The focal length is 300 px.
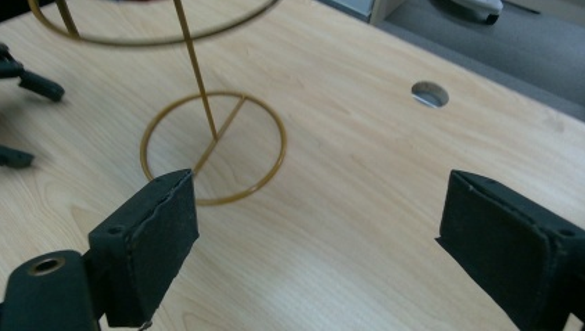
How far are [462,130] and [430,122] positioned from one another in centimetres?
3.9

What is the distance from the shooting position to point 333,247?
27.6 cm

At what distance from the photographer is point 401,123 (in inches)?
14.35

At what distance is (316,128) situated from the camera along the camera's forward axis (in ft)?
1.163

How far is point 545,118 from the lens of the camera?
38.3cm

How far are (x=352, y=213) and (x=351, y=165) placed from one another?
0.189ft

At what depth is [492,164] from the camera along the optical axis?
338 millimetres

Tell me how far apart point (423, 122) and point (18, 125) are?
0.470 metres

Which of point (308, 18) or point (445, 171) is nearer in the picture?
point (445, 171)

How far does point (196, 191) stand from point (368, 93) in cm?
24.6

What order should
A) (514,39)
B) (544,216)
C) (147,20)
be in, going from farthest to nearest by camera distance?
(514,39) > (147,20) > (544,216)

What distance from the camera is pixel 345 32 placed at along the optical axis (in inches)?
18.38

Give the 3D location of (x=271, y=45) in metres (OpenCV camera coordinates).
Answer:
(-0.031, -0.177, 0.440)

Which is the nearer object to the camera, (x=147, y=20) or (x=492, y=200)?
(x=492, y=200)

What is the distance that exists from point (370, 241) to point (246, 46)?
321 mm

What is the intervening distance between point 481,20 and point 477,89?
158.2 centimetres

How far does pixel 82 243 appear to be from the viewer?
26.8 centimetres

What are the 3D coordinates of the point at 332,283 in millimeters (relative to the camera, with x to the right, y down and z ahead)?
(34, 101, 258)

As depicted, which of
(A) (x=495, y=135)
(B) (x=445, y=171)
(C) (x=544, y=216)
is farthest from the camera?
(A) (x=495, y=135)

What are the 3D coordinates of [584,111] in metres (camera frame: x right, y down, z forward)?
(1.217, -0.226, 1.251)

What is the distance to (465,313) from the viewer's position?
9.81 inches

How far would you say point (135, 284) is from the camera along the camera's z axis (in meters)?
0.063

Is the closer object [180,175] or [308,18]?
[180,175]
